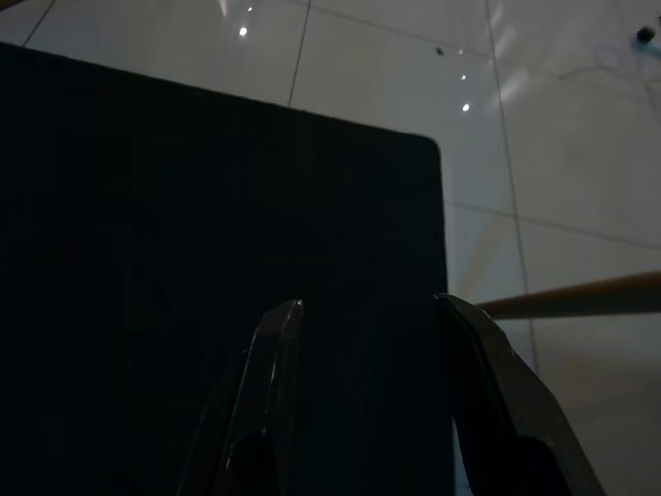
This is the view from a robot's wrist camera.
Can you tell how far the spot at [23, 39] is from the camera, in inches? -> roughly 38.5 in
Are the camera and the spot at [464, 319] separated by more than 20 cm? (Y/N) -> N
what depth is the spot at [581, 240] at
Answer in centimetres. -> roughly 99.4 cm
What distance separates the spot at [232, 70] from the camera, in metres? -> roughly 1.074 m
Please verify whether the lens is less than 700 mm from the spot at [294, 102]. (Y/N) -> N
